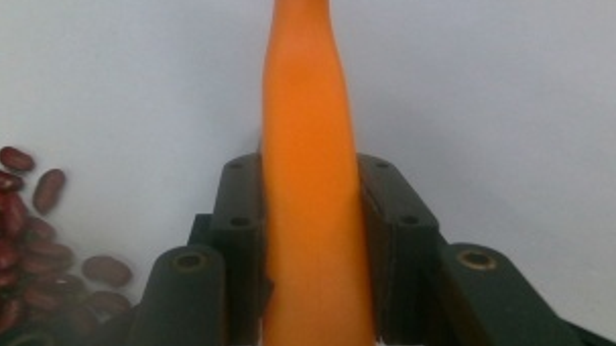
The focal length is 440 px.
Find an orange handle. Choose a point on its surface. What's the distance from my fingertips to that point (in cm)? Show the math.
Where the fingertips would meet: at (300, 198), depth ≈ 11.2 cm
Orange handle: at (318, 320), depth ≈ 7.5 cm
Ahead = object depth − fingertip depth = 7.5 − 11.2 = -3.7 cm
Right of the fingertips ≈ 0.0 cm
Down from the fingertips ≈ 1.8 cm
Total distance = √(ahead² + right² + down²) = √((-3.7)² + 0.0² + 1.8²) = 4.1 cm
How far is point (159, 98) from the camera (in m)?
0.185
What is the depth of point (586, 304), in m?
0.150
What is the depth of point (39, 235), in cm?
15.5
